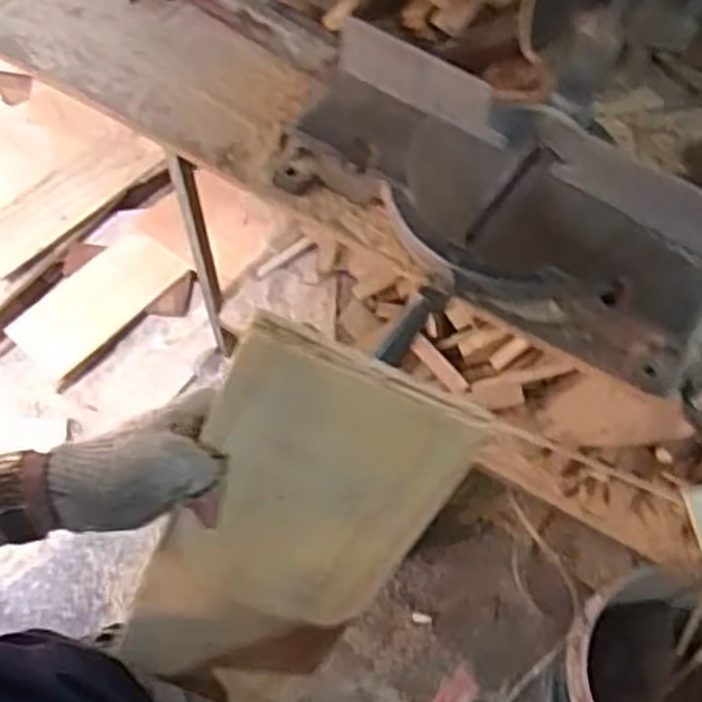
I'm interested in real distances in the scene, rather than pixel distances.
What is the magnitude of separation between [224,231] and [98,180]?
10.75 inches

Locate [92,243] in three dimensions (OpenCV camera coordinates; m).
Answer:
(-0.486, -0.201, 1.627)

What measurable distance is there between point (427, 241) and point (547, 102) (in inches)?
7.94

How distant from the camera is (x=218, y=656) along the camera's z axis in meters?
0.588

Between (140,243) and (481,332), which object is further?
(140,243)

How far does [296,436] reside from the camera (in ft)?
1.529

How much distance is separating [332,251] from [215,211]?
0.930ft

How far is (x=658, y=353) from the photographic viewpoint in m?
0.756

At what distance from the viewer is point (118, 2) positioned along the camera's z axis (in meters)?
0.988

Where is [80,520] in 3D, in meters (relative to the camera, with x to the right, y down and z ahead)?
(-0.154, 0.097, 0.482)

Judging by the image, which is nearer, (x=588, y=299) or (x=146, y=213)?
(x=588, y=299)

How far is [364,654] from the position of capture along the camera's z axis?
137.0 cm

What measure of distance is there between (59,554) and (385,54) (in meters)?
1.010

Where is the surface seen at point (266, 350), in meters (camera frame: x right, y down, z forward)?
(-0.043, 0.000, 0.432)

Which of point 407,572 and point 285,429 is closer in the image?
point 285,429

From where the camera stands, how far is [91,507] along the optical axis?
18.71 inches

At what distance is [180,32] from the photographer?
1027mm

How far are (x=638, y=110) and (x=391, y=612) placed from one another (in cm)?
88.6

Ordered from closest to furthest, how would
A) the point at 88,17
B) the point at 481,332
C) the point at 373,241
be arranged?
the point at 373,241 < the point at 88,17 < the point at 481,332

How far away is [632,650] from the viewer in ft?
3.946

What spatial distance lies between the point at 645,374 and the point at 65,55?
2.375 ft

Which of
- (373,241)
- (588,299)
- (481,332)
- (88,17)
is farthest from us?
(481,332)

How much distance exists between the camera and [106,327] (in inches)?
63.50
